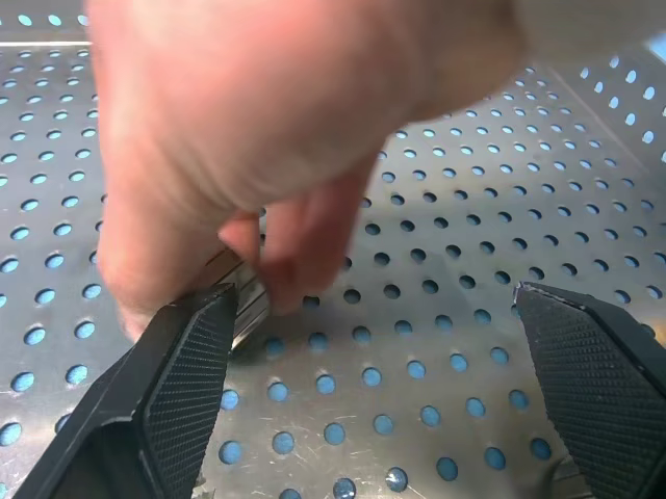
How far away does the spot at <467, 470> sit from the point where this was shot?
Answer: 0.124 meters
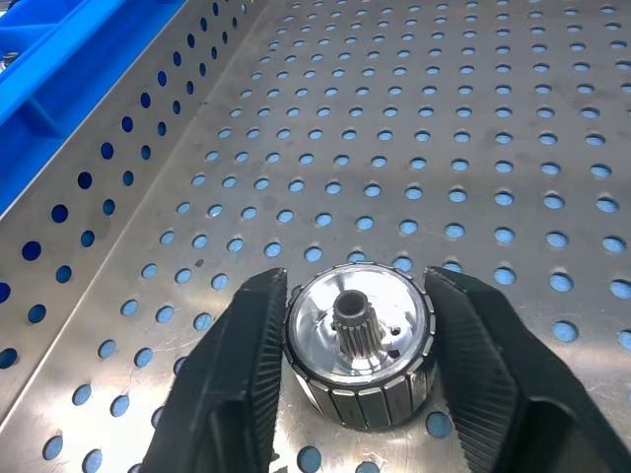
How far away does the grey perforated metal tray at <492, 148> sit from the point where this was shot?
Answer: 0.167 meters
